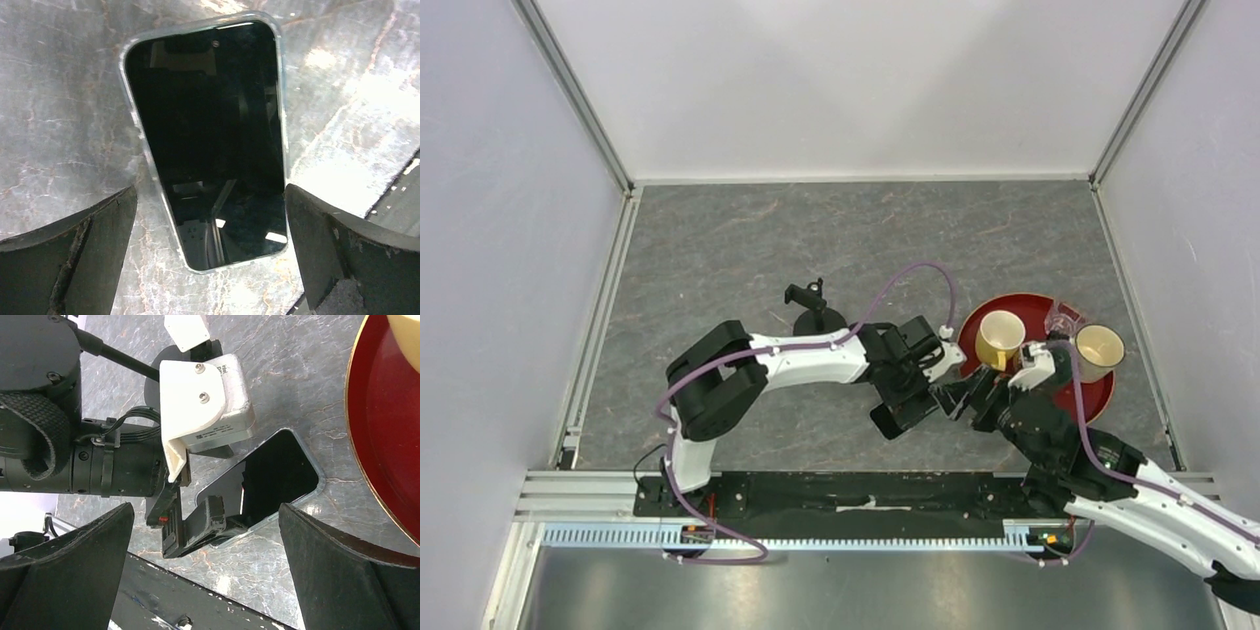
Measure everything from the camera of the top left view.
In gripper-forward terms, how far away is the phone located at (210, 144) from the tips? 1.0 centimeters
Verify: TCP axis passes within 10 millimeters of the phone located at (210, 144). no
